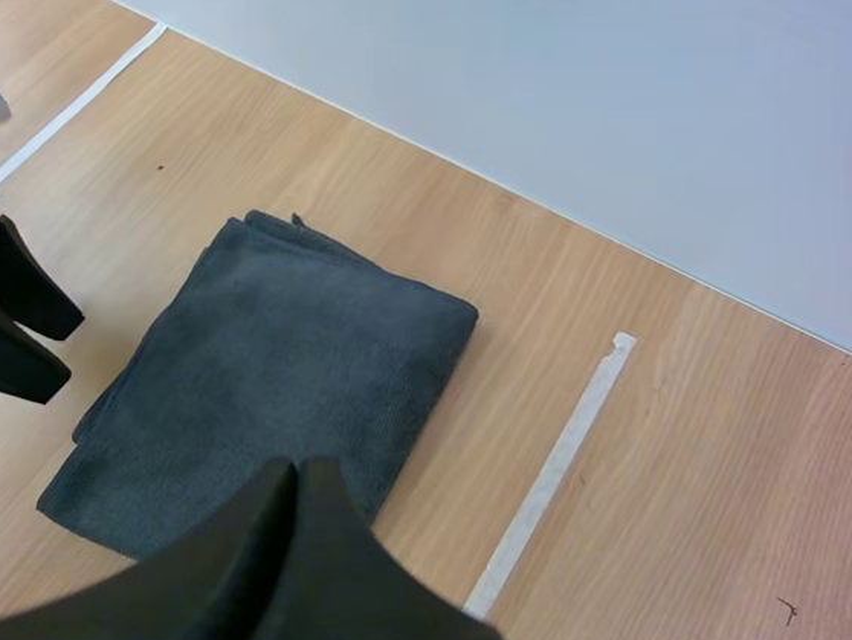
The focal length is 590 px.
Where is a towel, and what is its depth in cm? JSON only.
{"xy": [272, 376], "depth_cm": 34.8}
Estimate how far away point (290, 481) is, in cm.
10.4
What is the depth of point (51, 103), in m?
0.48
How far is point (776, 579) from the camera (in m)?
0.30
